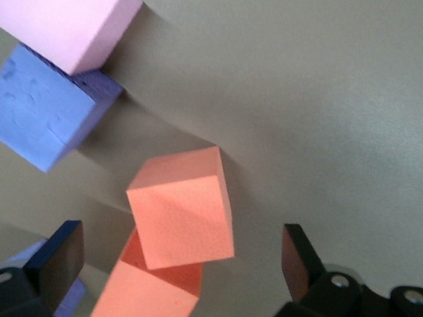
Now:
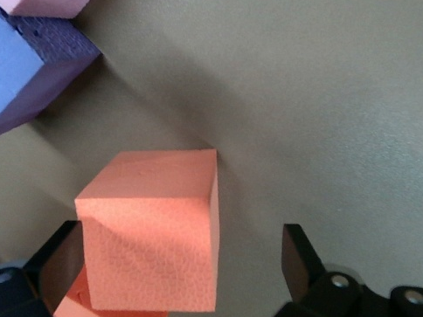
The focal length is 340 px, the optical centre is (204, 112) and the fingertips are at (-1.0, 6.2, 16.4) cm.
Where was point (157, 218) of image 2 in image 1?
[184, 196]
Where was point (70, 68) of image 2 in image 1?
[108, 103]
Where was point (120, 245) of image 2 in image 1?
[161, 219]
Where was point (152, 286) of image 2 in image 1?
[187, 245]
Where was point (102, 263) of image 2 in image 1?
[151, 234]
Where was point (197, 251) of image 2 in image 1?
[215, 214]
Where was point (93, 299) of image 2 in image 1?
[147, 262]
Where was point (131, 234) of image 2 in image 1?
[168, 210]
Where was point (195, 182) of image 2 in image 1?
[206, 169]
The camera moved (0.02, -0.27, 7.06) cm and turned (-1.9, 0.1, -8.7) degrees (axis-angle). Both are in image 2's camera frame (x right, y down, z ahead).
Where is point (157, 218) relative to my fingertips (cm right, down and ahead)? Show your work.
Match in image 1: (184, 196)
Lens distortion: small
Corrected for the turn = (184, 196) rotated by (1.9, -0.1, 8.7) degrees = (172, 180)
Shift in y = 180 - 218 = -38 px
Pixels from centre = 180 - 112 = 68 px
Depth = (focal length * move down - pixels from centre * move ahead) / shift = (340 * (-0.27) - 68 * 7.06) / (-38) = (-91.8 - 480.08) / (-38) = -571.88 / (-38) = 15.0 cm
Right of the camera = (x - centre x) * depth / focal length = (157 - 204) * 15.0 / 340 = -2.1 cm
Down from the camera = (y - centre y) * depth / focal length = (218 - 112) * 15.0 / 340 = 4.7 cm
From the fingertips = (right, down, depth) - fingertips = (-2.1, 4.7, 15.0) - (-1.0, 6.2, 16.4) = (-1.1, -1.5, -1.4) cm
Between the fingers? maybe
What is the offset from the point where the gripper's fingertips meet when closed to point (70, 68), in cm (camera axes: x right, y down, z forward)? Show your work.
Match in image 1: (108, 103)
Lens distortion: small
Corrected for the turn = (108, 103) rotated by (1.9, -0.1, 8.7) degrees = (110, 77)
Shift in x = 110 - 70 = 40 px
Pixels from centre = 110 - 204 = -94 px
Depth = (focal length * move right - pixels from centre * move ahead) / shift = (340 * 0.02 - (-94) * 7.06) / 40 = (6.8 - (-663.64)) / 40 = 670.44 / 40 = 16.8 cm
Right of the camera = (x - centre x) * depth / focal length = (70 - 204) * 16.8 / 340 = -6.6 cm
Down from the camera = (y - centre y) * depth / focal length = (68 - 112) * 16.8 / 340 = -2.2 cm
From the fingertips = (right, down, depth) - fingertips = (-6.6, -2.2, 16.8) - (-1.0, 6.2, 16.4) = (-5.6, -8.4, 0.4) cm
Between the fingers? no
